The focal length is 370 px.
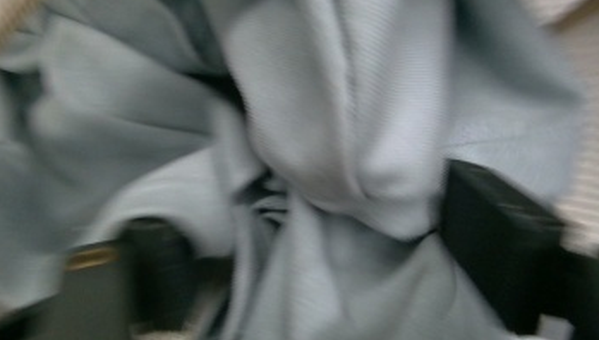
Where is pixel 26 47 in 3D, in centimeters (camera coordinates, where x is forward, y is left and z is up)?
(12.1, 9.0, 4.0)

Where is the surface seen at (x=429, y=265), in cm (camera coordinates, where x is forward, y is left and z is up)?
(9.3, -3.2, -2.4)

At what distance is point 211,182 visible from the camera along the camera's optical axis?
0.319ft

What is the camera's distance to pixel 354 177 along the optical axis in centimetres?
8.5

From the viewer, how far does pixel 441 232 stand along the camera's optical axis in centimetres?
9.4

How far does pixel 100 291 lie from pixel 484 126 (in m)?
0.102

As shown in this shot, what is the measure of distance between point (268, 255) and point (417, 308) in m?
0.039

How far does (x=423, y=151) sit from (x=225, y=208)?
5.0cm

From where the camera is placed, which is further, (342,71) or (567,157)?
(567,157)

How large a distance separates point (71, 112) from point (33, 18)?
42 millimetres

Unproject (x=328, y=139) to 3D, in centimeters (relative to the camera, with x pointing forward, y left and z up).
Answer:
(8.3, -0.6, 0.7)

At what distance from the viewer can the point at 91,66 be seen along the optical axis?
11.5 centimetres

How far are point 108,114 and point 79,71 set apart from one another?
1.7cm

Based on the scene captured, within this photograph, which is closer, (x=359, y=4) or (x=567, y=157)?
(x=359, y=4)

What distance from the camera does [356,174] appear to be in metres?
0.084

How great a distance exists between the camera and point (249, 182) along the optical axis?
0.100 meters

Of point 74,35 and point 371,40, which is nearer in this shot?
point 371,40

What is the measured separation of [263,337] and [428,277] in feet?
0.139

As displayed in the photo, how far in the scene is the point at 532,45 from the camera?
99 mm

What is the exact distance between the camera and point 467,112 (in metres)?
0.106

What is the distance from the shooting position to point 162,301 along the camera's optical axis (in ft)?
0.251
